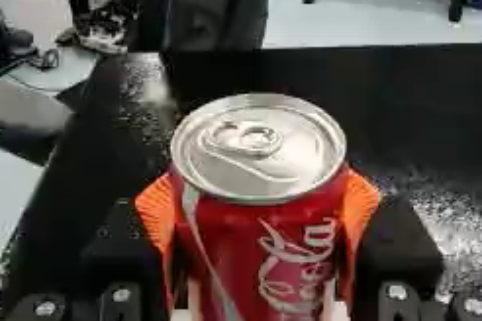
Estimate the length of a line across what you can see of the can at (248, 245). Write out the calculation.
Physical size ≈ 4.9 cm
Endpoints: (181, 245), (337, 245)
Apparent size = 337 - 181 = 156 px
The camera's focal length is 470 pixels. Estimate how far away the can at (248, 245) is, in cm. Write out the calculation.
Depth = focal length · physical size / apparent size = 470 · 4.9 / 156 = 14.8 cm
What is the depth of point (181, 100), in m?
0.471
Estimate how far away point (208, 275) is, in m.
0.151
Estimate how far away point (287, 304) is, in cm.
15.4
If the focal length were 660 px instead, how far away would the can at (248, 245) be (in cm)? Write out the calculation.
Depth = focal length · physical size / apparent size = 660 · 4.9 / 156 = 20.7 cm
